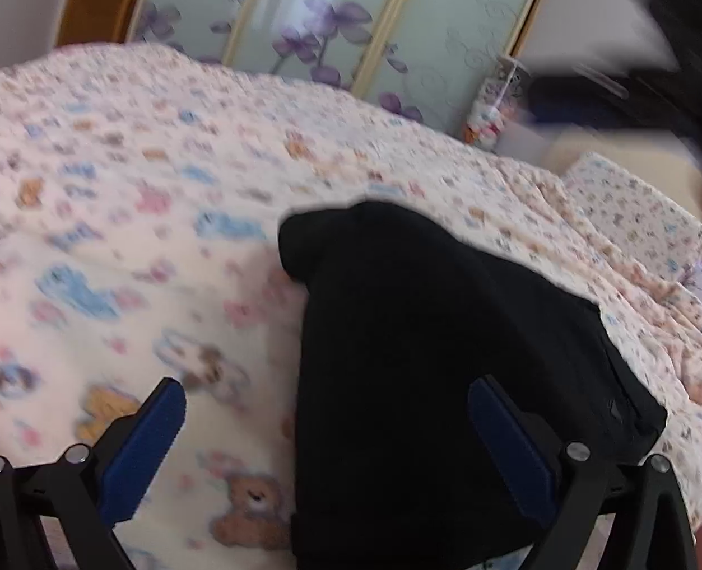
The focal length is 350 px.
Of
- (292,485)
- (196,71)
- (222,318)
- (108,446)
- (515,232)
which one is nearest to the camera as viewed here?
(108,446)

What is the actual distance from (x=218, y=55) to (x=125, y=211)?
209.0cm

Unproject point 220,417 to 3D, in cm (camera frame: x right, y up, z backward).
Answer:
(-5.7, -5.9, -13.6)

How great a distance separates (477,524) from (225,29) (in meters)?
2.342

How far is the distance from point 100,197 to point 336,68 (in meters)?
2.071

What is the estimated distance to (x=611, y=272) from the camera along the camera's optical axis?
0.641 metres

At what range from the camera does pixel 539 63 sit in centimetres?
164.0

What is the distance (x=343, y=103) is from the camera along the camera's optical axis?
1.066 meters

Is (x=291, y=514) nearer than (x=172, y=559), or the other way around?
(x=172, y=559)

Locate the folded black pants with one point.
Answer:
[442,396]

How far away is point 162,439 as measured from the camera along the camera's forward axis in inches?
3.27

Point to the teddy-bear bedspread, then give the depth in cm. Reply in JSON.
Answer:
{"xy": [106, 200], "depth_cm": 21.0}

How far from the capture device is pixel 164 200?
0.231 meters

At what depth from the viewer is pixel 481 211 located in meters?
0.553

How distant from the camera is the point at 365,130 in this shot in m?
0.890

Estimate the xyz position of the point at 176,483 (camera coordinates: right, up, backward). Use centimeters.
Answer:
(-6.4, -7.5, -10.2)

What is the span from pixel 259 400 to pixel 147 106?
0.494 meters

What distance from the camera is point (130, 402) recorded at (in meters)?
0.118

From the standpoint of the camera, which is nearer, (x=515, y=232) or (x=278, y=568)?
(x=278, y=568)

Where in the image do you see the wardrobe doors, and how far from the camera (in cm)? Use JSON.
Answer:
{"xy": [341, 4], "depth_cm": 157.1}
